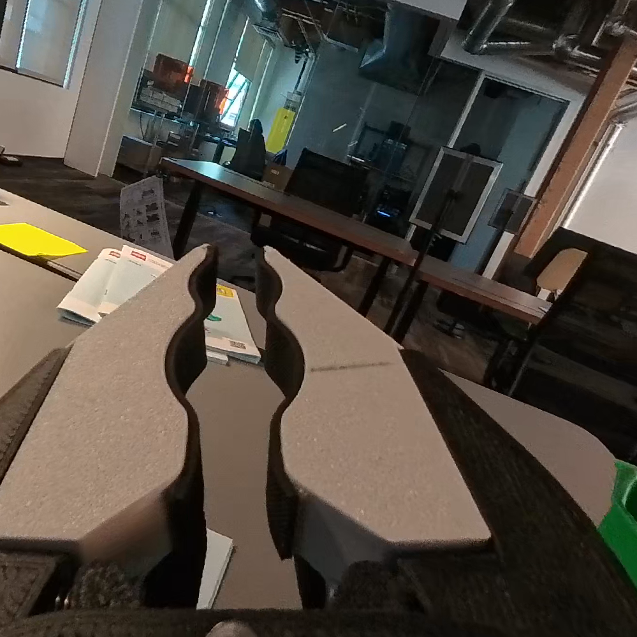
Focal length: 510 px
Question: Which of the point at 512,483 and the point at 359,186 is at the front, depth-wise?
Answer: point at 512,483

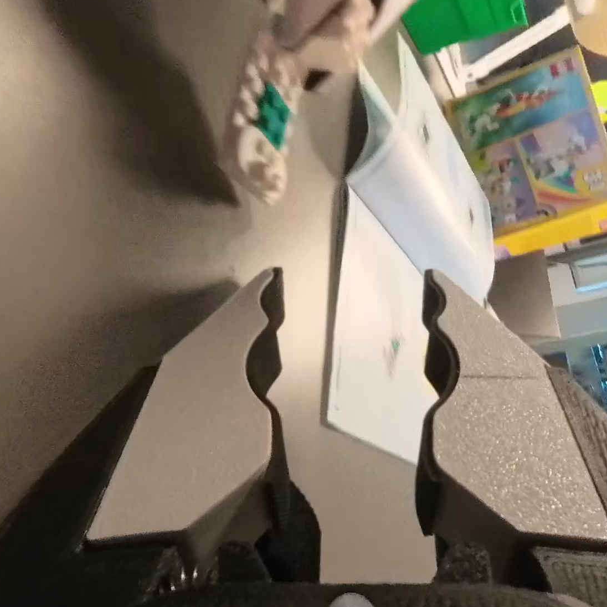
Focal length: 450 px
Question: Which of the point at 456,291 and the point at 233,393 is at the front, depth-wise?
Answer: point at 233,393

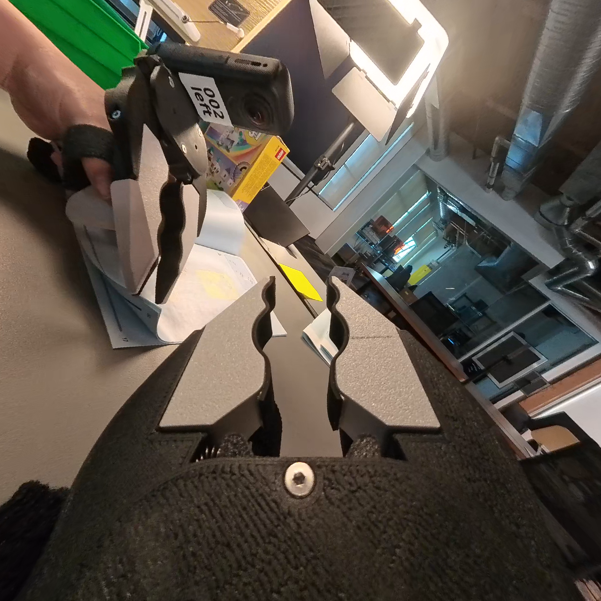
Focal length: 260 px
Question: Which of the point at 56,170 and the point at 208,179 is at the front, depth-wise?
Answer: point at 56,170

